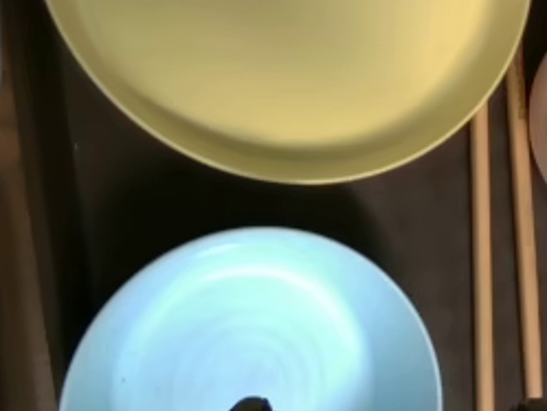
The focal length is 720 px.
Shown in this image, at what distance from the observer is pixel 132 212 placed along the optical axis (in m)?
0.27

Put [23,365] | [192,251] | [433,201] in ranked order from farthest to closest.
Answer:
1. [433,201]
2. [23,365]
3. [192,251]

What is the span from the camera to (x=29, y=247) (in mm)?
264

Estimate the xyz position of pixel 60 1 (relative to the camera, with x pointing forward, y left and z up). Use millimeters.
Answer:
(249, 70, 68)

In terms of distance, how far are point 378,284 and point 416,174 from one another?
60 millimetres

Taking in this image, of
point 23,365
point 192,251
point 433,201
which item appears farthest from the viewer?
point 433,201

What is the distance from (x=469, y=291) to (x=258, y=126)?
109 mm

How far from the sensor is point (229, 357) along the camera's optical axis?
0.893 ft

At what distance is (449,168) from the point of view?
28.7cm

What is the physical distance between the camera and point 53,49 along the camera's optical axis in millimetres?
265

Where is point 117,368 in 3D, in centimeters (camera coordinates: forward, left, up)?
(26.0, 5.2, -5.6)

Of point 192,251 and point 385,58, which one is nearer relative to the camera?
point 192,251

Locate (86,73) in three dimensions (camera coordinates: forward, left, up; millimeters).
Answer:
(247, 60, 44)

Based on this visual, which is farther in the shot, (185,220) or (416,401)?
(185,220)

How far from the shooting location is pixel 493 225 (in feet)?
0.95

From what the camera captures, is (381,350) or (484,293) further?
(484,293)

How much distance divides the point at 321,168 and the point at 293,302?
52mm

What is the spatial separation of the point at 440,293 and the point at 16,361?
15.8 cm

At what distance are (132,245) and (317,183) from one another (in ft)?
0.23

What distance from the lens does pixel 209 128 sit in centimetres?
27.2

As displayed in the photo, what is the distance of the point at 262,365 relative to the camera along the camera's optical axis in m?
0.27

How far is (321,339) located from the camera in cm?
27.7

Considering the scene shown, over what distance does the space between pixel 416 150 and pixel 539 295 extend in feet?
0.29
